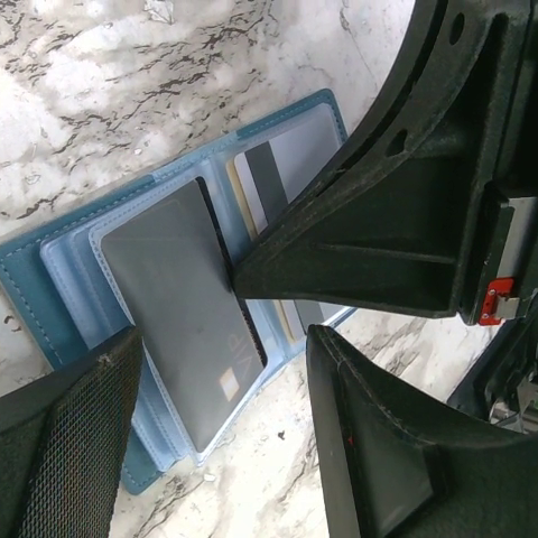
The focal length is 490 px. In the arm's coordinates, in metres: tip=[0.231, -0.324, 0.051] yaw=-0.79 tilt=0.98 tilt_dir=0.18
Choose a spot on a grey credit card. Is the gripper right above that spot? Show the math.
Grey credit card: at (165, 252)
Going straight down, the gripper lands at: (172, 320)
Error right in the image ≈ -0.002 m
Error up in the image ≈ 0.024 m
Image right, in the arm's axes = (cos(yaw), sin(yaw)) = (cos(-0.79), sin(-0.79)) = (0.704, -0.710)
Image up, in the arm's axes = (-sin(yaw), cos(yaw)) = (0.710, 0.704)
Move = error right × image right + error up × image up = -0.002 × (0.704, -0.710) + 0.024 × (0.710, 0.704) = (0.016, 0.018) m
Goal = tip + move = (0.231, -0.324) + (0.016, 0.018) = (0.247, -0.306) m
Length of the move = √(0.016² + 0.018²) = 0.024 m
Lined up (within 0.02 m)? 0.024 ≥ 0.02, so no
